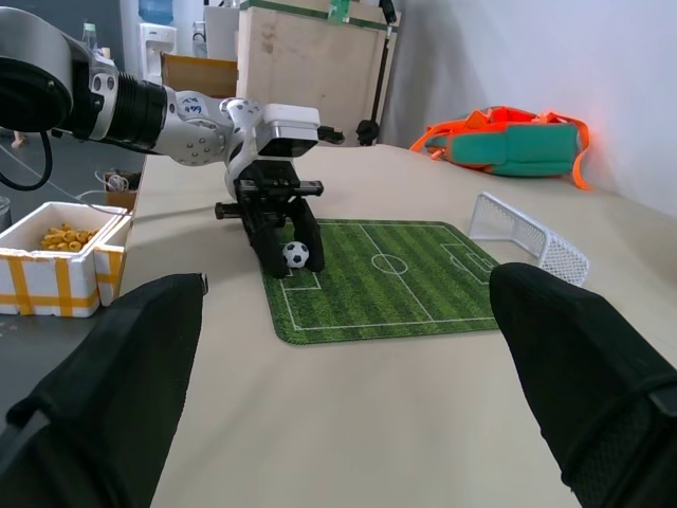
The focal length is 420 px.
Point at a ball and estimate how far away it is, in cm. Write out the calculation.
Position in the image: (294, 253)
Edge pixels: (295, 241), (295, 268)
Size in the image = 268 - 241 = 27 px
Real size ~ 2.2 cm
Distance from the camera = focal length * real size / size in the image = 420 * 2.2 / 27 = 34.2 cm
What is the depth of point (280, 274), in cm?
33.6
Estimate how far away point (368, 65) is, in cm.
120.3
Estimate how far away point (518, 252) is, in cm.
46.0
